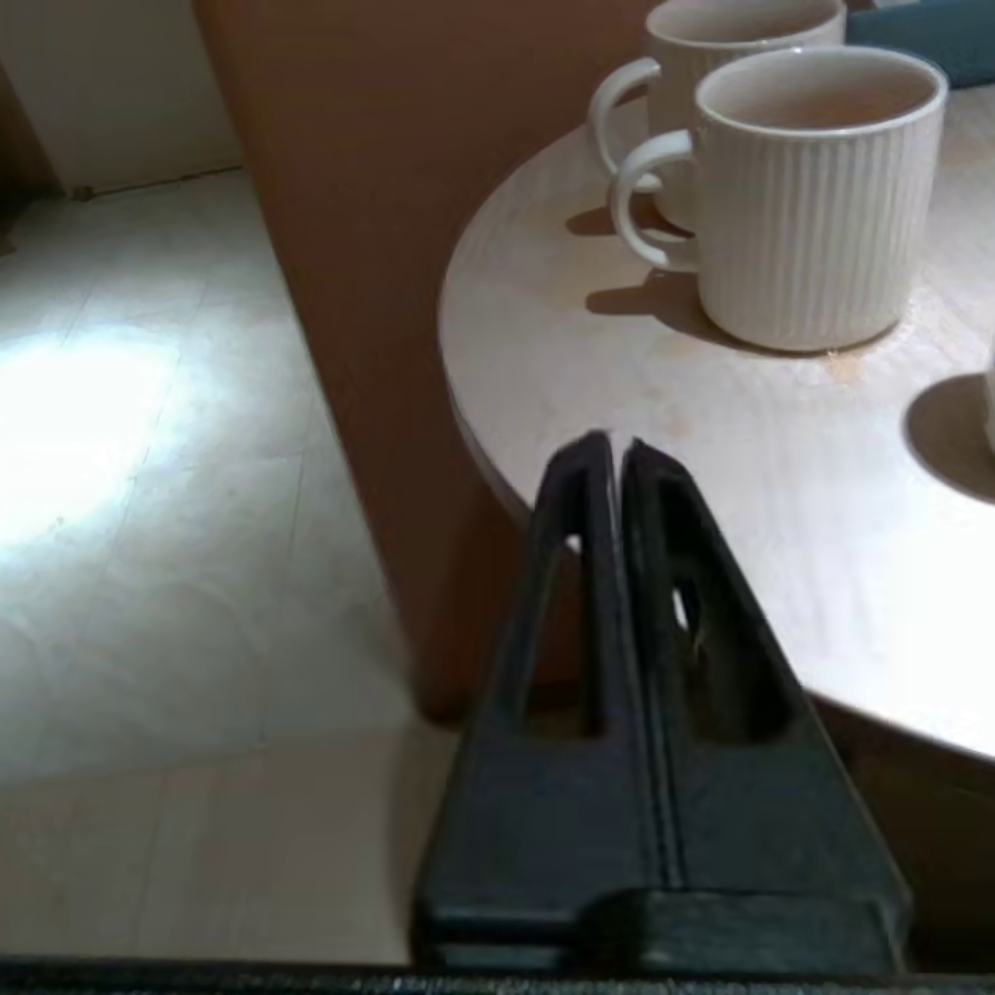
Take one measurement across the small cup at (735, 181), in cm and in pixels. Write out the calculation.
Actual span ≈ 12.1 cm
Opposite edges: (627, 160), (925, 218)
Span in pixels = √((925 - 627)² + (218 - 160)²) = 304 px
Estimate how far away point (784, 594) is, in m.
0.288
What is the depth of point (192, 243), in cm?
229.4
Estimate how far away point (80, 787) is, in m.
1.137
